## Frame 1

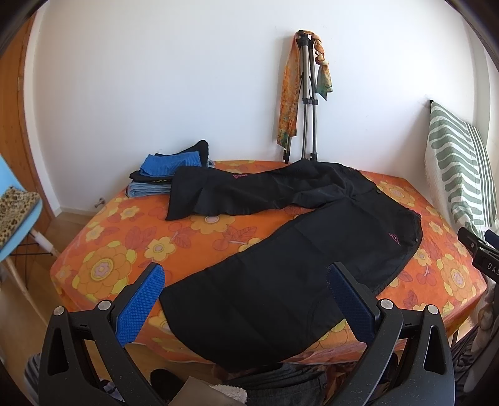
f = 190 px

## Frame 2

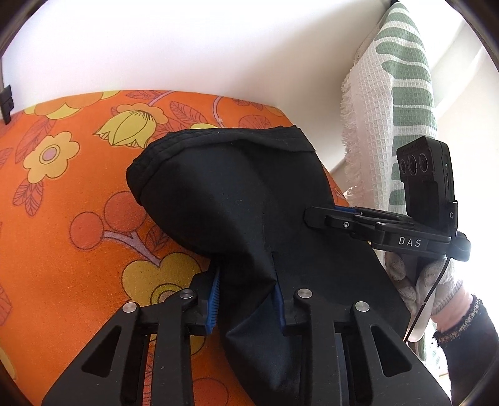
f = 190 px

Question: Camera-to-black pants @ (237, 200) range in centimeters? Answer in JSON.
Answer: {"result_cm": 10.1}

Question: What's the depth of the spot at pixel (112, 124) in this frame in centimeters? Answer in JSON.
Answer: {"result_cm": 14.6}

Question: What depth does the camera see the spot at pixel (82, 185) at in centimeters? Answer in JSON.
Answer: {"result_cm": 10.7}

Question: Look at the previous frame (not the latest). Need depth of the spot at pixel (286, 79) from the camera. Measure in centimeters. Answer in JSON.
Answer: {"result_cm": 53.1}

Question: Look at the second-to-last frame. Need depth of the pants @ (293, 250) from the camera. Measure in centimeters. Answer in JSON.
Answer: {"result_cm": 33.5}

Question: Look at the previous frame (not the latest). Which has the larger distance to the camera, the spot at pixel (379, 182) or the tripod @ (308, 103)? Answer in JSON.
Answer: {"result": "spot at pixel (379, 182)"}

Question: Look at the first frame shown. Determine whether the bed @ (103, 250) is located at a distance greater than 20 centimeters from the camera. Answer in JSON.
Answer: {"result": true}

